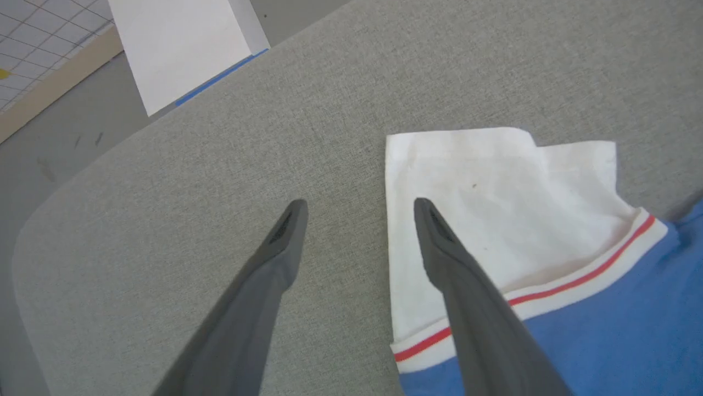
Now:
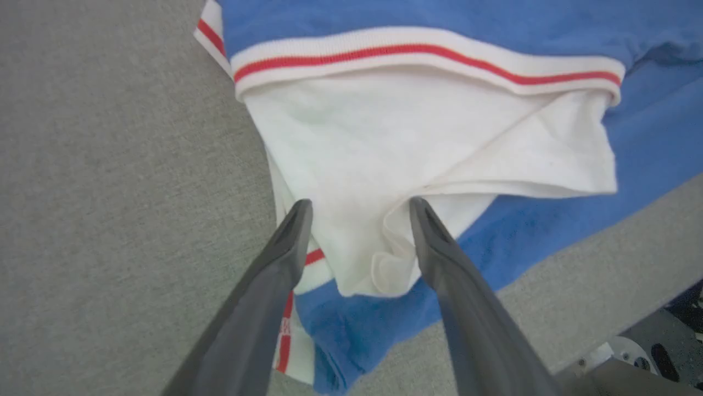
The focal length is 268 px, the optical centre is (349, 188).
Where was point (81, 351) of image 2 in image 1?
out of view
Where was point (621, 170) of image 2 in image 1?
out of view
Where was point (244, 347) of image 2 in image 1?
on the gripper
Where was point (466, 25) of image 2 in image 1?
out of view
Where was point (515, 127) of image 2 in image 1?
out of view
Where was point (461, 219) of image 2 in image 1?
out of view
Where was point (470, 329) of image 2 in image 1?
on the gripper
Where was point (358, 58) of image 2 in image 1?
out of view
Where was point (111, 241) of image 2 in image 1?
out of view
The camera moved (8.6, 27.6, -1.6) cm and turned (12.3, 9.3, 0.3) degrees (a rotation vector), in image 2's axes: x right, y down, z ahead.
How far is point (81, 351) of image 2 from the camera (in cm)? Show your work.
Match in image 1: out of view, so can't triangulate
Estimated depth ≈ 12.0 cm
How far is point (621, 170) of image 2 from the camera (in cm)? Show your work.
Match in image 1: out of view, so can't triangulate
Estimated depth ≈ 13.4 cm
